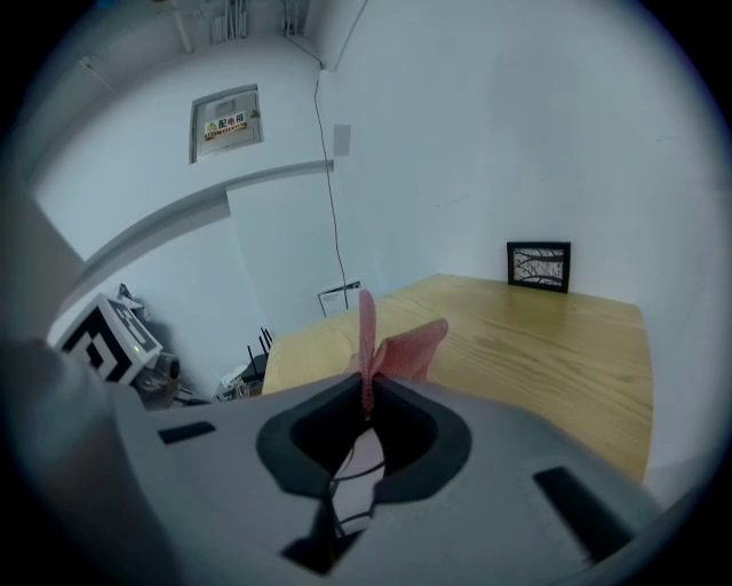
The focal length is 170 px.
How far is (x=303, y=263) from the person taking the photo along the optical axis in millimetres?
978

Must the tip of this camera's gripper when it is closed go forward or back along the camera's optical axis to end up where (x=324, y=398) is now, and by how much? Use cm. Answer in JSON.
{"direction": "back", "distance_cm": 3.6}

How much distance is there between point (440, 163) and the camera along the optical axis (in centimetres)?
42.4

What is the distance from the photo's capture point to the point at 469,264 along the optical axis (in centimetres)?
47.4

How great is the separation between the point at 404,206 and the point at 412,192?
7.4cm

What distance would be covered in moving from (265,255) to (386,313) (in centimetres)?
82.5

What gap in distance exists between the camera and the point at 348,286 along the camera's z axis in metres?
1.101

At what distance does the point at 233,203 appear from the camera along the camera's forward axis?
2.505 feet

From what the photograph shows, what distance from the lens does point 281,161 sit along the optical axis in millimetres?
782

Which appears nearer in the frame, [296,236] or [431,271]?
[431,271]

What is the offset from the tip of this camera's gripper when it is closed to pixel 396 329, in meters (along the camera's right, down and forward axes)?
(0.064, 0.025, 0.226)

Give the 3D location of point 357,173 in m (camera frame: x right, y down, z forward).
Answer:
(-0.057, -0.660, 0.870)

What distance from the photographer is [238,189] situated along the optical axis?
2.480ft

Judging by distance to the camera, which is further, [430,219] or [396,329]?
[430,219]

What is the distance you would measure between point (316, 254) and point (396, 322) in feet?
2.579

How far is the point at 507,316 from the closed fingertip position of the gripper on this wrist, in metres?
0.300

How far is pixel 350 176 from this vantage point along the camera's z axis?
0.951m

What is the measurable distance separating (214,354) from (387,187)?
1435mm

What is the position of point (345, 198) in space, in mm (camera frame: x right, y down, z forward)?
(-134, -568, 997)

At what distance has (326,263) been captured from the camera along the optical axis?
3.368 feet

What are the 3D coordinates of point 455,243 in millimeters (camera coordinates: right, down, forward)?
(275, -145, 494)

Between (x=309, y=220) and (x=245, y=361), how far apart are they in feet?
3.332

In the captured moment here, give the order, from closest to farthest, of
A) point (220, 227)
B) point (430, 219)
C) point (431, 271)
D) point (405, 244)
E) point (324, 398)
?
point (324, 398) → point (430, 219) → point (431, 271) → point (405, 244) → point (220, 227)

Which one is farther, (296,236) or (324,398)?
(296,236)

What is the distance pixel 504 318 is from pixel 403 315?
20.5 centimetres

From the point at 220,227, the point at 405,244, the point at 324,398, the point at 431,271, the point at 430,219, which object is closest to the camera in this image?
the point at 324,398

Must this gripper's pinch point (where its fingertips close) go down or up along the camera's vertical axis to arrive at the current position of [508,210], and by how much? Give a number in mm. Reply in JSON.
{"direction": "up", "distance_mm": 240}
